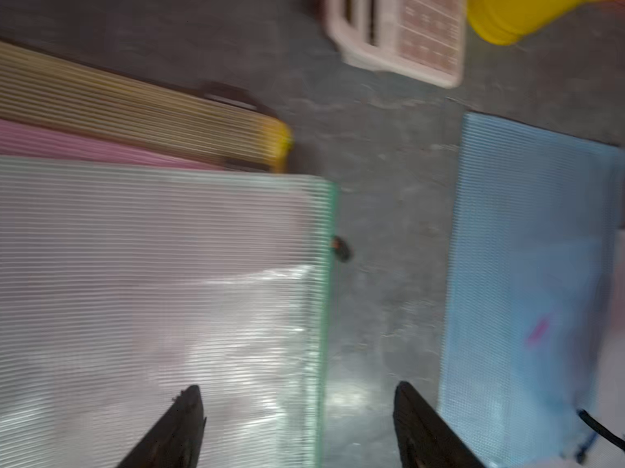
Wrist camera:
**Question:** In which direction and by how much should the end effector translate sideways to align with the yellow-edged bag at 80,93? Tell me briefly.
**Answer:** Maybe 135 mm to the left.

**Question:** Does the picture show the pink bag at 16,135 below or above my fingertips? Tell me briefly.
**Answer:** The pink bag at 16,135 appears above the fingertips in the picture.

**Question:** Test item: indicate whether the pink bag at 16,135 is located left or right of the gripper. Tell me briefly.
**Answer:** Left, as far as I can tell.

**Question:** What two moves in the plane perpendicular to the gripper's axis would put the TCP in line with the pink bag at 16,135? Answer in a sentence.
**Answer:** It's 166 mm to the left and 68 mm up.

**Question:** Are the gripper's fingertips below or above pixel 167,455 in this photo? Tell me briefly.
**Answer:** The gripper's fingertips appear above pixel 167,455 in the photo.

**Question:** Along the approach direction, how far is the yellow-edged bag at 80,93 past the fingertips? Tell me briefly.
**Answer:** Roughly 127 mm.

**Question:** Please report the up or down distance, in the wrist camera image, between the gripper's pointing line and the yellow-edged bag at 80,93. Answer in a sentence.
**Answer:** Move 89 mm up.

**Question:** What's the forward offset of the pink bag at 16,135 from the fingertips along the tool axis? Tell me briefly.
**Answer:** Approximately 107 mm.

